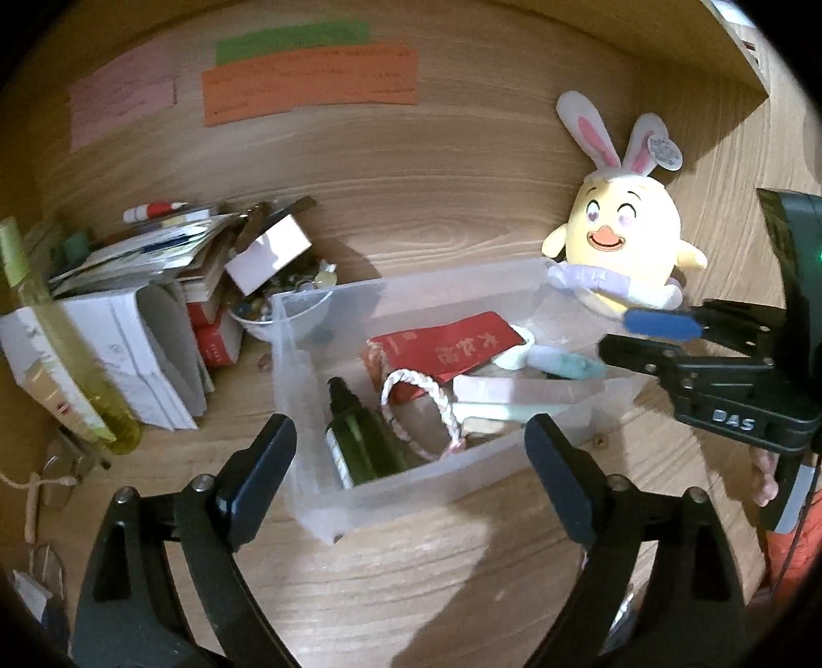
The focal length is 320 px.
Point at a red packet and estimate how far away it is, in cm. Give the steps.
Pixel: (443, 351)
Edges: (366, 369), (519, 335)
Apparent size = √((519 - 366)² + (369 - 335)²) = 157 px
True size ≈ 13.0 cm
Depth = focal length × true size / apparent size = 320 × 13.0 / 157 = 26.5 cm
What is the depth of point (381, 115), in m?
0.25
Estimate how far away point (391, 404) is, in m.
0.23
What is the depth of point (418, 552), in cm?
15.6
